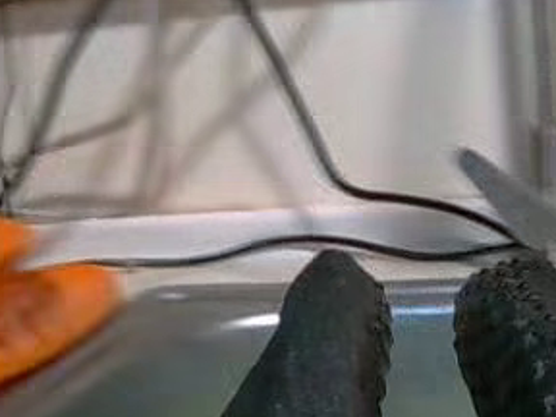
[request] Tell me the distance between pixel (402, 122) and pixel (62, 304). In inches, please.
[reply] ~9.6 inches
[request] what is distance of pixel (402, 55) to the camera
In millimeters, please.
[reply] ~507 millimeters
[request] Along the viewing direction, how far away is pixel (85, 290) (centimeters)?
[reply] ~49.0 centimeters
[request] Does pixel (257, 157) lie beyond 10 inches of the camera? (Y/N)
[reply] Y
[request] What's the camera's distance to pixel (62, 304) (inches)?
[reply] ~19.1 inches
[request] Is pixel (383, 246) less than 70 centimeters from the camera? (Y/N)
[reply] Y
